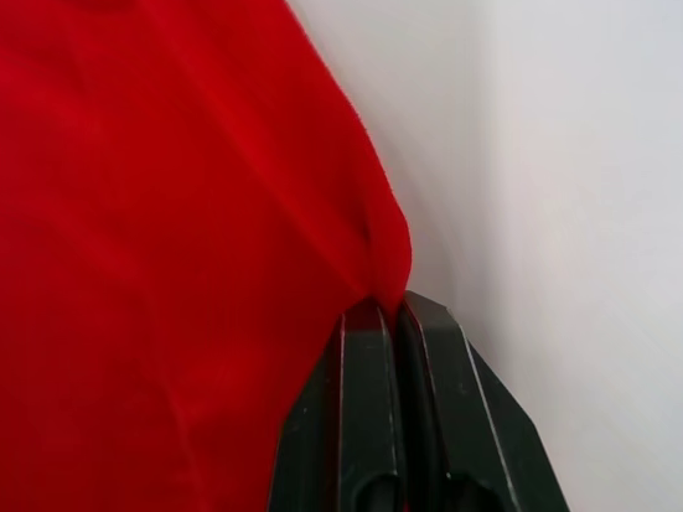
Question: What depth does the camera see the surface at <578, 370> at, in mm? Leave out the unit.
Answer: 92

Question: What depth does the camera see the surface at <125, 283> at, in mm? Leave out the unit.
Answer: 114

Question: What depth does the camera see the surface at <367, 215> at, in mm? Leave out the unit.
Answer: 91

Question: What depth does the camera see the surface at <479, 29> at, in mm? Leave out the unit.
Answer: 103

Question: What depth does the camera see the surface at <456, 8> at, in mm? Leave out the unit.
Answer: 104

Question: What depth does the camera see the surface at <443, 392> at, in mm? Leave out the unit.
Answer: 63

